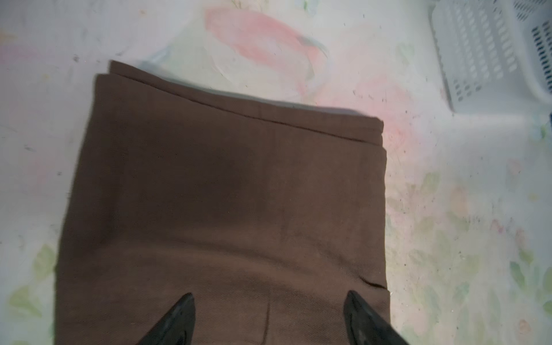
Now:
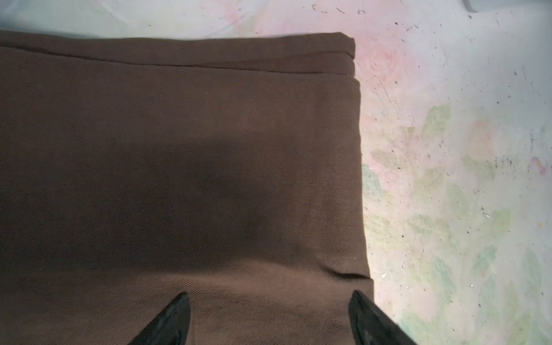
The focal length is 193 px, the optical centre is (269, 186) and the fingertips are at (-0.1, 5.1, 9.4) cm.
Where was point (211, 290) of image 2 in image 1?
[279, 283]
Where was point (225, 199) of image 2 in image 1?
[296, 217]
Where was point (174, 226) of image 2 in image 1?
[260, 231]
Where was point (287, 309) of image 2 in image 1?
[330, 305]
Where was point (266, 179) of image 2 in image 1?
[322, 207]
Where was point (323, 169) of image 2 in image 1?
[362, 206]
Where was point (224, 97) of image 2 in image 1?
[301, 148]
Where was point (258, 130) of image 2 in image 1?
[321, 173]
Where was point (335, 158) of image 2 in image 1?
[370, 201]
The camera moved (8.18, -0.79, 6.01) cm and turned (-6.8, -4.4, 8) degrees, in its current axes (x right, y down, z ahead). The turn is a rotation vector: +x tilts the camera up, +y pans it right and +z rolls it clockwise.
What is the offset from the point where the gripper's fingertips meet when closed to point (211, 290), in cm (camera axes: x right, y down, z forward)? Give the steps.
In image 1: (279, 283)
Lens distortion: small
Corrected for the turn = (279, 283) rotated by (6.8, 4.4, -8) degrees = (304, 253)
Disparity in x = 304 - 211 = 93 px
Pixels from centre = 304 - 269 = 35 px
Depth = (focal length * move right - pixels from centre * move ahead) / disparity = (193 * 8.18 - 35 * 6.01) / 93 = (1578.74 - 210.35) / 93 = 1368.39 / 93 = 14.7 cm
Right of the camera ~ -4.3 cm
Down from the camera ~ 7.3 cm
From the fingertips = (right, down, depth) - fingertips = (-4.3, 7.3, 14.7) - (-0.1, 5.1, 9.4) = (-4.2, 2.2, 5.3) cm
Would closing now pinch that exact spot? no
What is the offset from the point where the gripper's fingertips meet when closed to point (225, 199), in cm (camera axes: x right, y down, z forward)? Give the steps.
In image 1: (296, 217)
Lens distortion: small
Corrected for the turn = (296, 217) rotated by (6.8, 4.4, -8) degrees = (313, 189)
Disparity in x = 313 - 225 = 88 px
Pixels from centre = 313 - 269 = 44 px
Depth = (focal length * move right - pixels from centre * move ahead) / disparity = (193 * 8.18 - 44 * 6.01) / 88 = (1578.74 - 264.44) / 88 = 1314.3 / 88 = 14.9 cm
Right of the camera = (x - centre x) * depth / focal length = (225 - 269) * 14.9 / 193 = -3.4 cm
Down from the camera = (y - centre y) * depth / focal length = (199 - 186) * 14.9 / 193 = 1.0 cm
From the fingertips = (right, down, depth) - fingertips = (-3.4, 1.0, 14.9) - (-0.1, 5.1, 9.4) = (-3.3, -4.1, 5.5) cm
Would closing now pinch that exact spot? no
